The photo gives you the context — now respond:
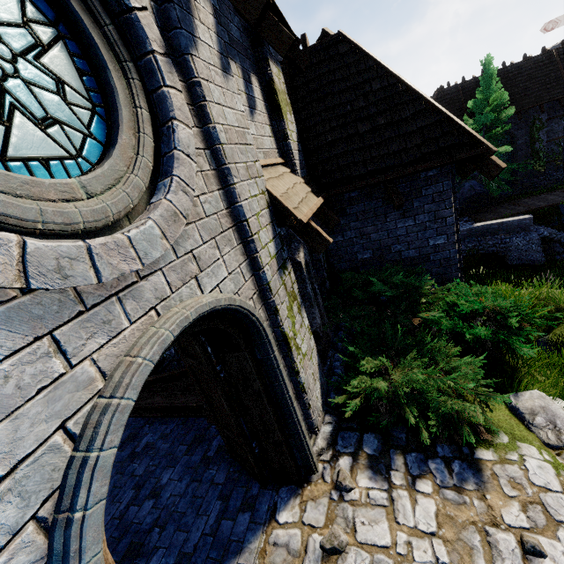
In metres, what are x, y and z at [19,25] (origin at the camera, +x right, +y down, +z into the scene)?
(-1.43, -1.40, 1.54)

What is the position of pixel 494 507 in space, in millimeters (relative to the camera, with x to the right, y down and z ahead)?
(2226, 2355, 2949)

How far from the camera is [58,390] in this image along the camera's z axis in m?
1.20

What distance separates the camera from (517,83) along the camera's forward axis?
2059 centimetres

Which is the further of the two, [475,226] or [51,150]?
[475,226]

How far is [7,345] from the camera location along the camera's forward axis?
3.51ft

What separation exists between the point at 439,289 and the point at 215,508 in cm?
504

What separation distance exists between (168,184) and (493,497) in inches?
175

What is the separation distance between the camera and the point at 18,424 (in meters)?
1.06

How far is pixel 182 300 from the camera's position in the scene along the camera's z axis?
2.00m

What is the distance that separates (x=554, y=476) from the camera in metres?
3.10

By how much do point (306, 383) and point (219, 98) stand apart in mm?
3498

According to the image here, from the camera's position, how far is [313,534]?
302 cm

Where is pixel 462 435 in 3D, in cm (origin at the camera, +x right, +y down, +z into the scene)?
(229, 195, 358)

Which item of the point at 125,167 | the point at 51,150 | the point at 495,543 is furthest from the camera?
the point at 495,543

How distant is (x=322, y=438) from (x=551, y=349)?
558 centimetres

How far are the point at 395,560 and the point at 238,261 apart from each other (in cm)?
325

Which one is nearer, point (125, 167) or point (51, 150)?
point (51, 150)

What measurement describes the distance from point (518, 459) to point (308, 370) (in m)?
2.61

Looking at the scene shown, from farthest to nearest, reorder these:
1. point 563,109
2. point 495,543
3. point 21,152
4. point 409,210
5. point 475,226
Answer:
1. point 563,109
2. point 475,226
3. point 409,210
4. point 495,543
5. point 21,152

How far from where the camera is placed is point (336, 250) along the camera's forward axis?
22.9ft

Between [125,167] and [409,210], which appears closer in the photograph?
[125,167]

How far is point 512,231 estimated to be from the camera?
1614cm
